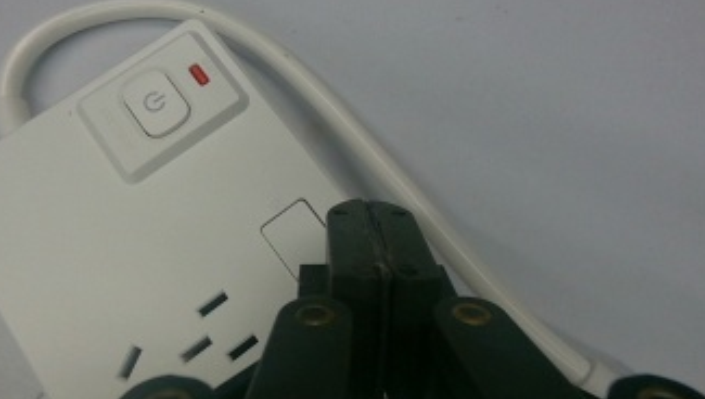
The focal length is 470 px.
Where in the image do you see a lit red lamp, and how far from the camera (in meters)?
(200, 74), 0.125 meters

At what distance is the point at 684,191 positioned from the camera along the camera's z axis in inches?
6.02

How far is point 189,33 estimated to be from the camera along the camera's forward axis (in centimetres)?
12.9

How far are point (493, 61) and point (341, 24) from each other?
52 mm

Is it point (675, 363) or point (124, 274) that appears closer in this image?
point (124, 274)

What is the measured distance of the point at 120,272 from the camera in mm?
112

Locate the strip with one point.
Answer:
(83, 235)

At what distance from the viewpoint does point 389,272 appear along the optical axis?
79 millimetres

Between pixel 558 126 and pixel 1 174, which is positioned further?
pixel 558 126

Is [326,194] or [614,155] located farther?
[614,155]

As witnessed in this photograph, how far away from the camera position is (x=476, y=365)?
0.201 feet

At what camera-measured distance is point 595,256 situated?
146mm

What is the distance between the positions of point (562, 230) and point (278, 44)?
10.5cm

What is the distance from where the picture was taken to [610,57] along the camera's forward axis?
164 millimetres

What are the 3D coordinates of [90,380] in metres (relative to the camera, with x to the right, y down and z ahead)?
(-0.061, 0.042, 0.105)

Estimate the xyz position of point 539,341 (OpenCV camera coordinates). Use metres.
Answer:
(0.046, 0.035, 0.118)

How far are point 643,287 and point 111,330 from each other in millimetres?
149

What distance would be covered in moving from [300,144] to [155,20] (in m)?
0.077

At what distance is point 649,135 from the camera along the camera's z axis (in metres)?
0.157
